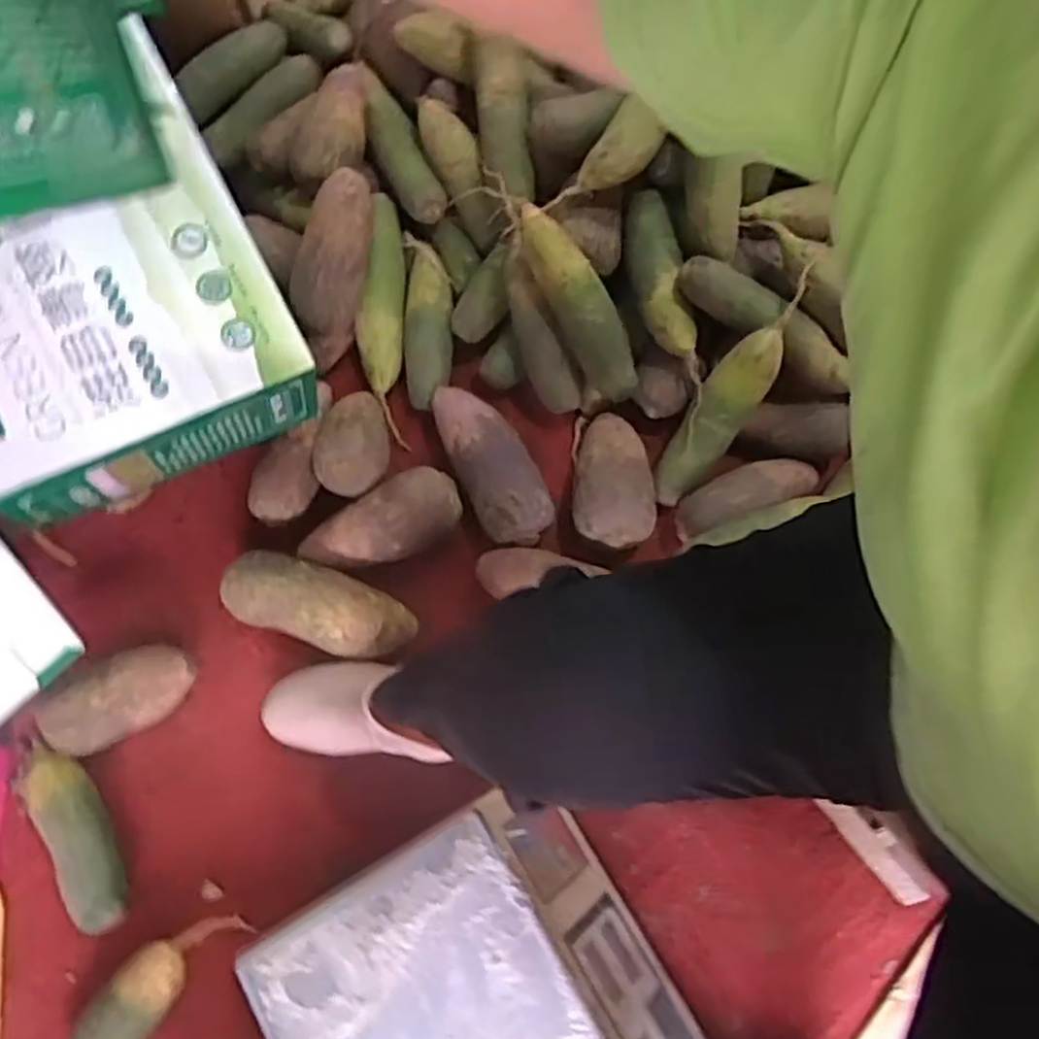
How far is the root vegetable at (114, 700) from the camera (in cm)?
72.5
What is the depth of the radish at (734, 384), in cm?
75.9
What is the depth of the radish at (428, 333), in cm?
84.8
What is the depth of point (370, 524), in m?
0.748
